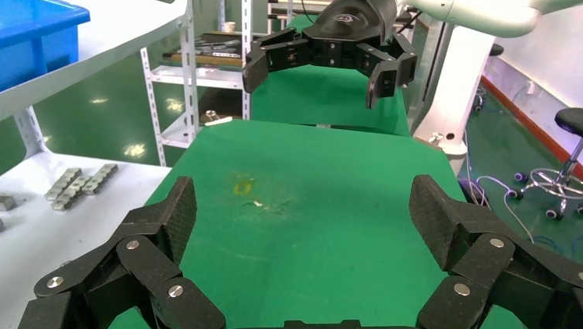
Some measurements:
For the point at (270, 141) and the point at (384, 279), whose distance to the camera is larger? the point at (270, 141)
For the point at (293, 91) and the point at (442, 161), whose distance to the camera is larger? the point at (293, 91)
For the point at (285, 63) and the point at (252, 162), whose distance to the camera is larger? the point at (252, 162)
Please tell me the depth of the point at (302, 300) as seen from the camera. A rough figure will do. 18 inches
